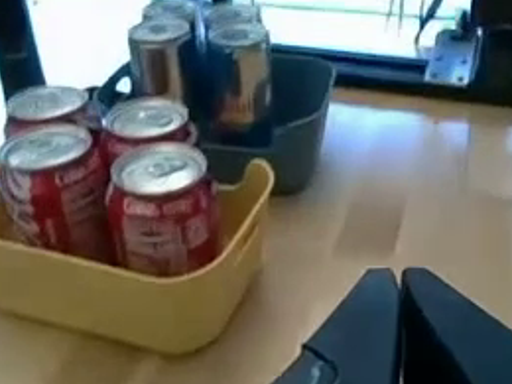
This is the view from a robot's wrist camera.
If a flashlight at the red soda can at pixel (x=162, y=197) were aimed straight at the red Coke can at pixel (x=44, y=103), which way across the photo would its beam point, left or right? Left.
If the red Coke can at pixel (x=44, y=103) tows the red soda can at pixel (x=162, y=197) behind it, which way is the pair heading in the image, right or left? Left.
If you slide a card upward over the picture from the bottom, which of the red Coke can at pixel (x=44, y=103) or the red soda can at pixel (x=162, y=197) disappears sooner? The red soda can.
